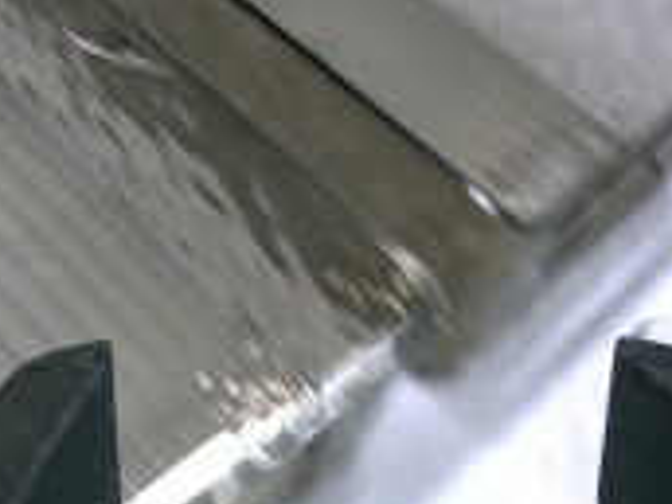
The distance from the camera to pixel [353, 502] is 233mm.
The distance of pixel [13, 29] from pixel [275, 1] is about 118mm.
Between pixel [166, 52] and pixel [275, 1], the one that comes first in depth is pixel [166, 52].
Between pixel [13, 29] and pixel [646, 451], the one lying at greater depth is pixel [13, 29].
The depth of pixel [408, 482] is 240mm.
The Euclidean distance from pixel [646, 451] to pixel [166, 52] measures 166mm.
